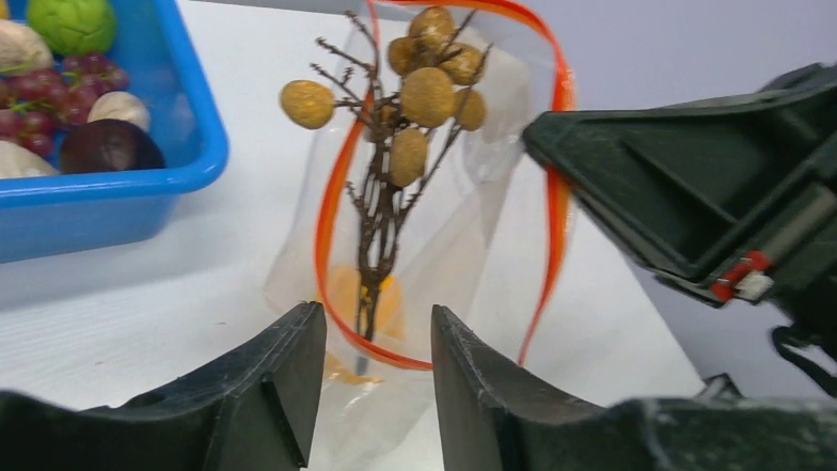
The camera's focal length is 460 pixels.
Please report the left/right offset of the blue plastic bin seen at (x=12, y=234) from the gripper.
245 mm to the left.
you're the gripper. is the bag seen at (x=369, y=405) less than 200 mm from your fingertips? Write 1 for yes and 0 for no.
0
How far ahead of the fingertips, along the approach axis, is the blue plastic bin?
About 119 mm.
